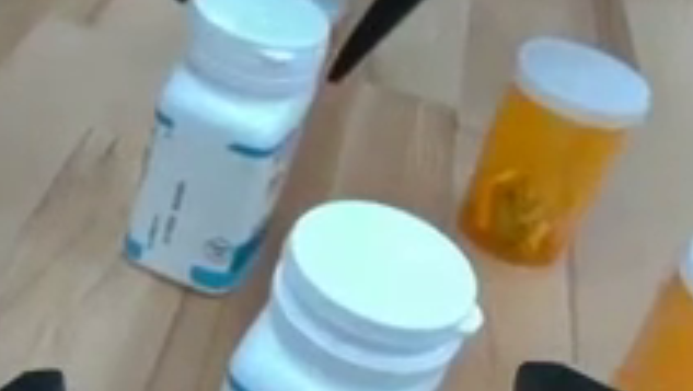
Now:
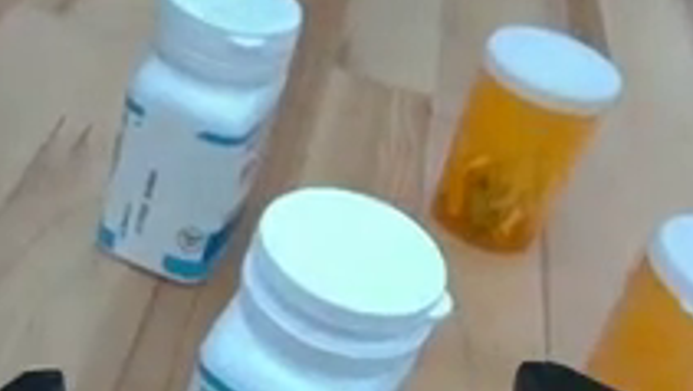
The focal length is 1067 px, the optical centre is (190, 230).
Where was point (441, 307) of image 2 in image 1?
[471, 321]
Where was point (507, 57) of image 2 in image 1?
[535, 70]
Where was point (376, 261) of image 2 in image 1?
[404, 274]
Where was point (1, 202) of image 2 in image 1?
[29, 212]
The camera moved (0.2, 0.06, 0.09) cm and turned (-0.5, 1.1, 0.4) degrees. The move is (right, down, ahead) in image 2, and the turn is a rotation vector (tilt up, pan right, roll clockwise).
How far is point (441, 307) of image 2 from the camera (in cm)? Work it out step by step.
Match in image 1: (471, 321)
Lens distortion: small
Without the rotation = (471, 321) rotated by (0.5, -1.1, -0.4) degrees = (450, 309)
Disparity in x = 450 − 441 = 9 px, too small to triangulate
Depth by eye ≈ 20.9 cm
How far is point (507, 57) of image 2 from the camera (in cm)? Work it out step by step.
Match in image 1: (535, 70)
Lens distortion: small
Without the rotation = (535, 70) rotated by (0.5, -1.1, -0.4) degrees = (512, 59)
Disparity in x = 512 − 507 = 5 px, too small to triangulate
Depth by eye ≈ 34.3 cm
